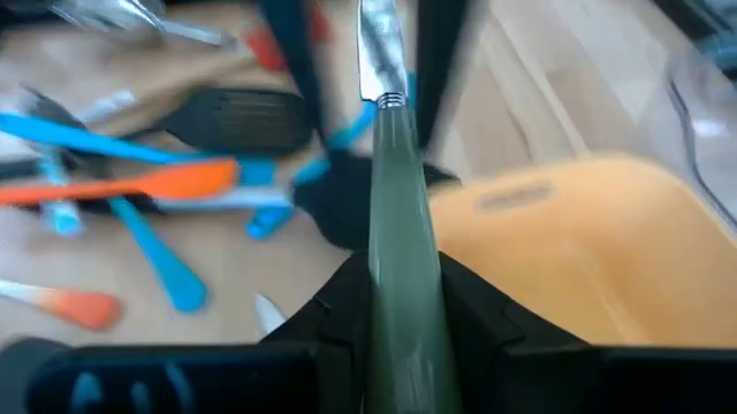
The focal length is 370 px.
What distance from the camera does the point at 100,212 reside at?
0.28 m

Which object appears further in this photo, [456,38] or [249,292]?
[249,292]

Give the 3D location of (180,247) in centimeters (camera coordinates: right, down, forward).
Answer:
(-13.4, 3.1, 26.8)

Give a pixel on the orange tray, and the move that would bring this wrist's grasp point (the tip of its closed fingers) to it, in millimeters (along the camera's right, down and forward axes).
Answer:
[576,248], offset (122, 10, 126)

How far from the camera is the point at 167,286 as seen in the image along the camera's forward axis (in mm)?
249

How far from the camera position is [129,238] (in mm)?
275

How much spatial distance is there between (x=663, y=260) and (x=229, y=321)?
0.25 meters

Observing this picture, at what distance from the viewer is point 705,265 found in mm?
171

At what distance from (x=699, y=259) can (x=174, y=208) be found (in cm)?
31.3

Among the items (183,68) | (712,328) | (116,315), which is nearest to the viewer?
(712,328)

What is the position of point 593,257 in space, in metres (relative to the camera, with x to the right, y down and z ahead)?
(0.142, 0.033, 0.232)

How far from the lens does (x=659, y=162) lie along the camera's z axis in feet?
0.91

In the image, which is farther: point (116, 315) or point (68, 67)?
point (68, 67)

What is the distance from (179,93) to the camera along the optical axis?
0.36 metres

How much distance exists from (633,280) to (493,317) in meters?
0.20

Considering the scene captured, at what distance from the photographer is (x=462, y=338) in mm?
76

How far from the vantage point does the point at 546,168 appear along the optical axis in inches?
7.37

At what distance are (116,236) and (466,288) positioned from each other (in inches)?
11.24
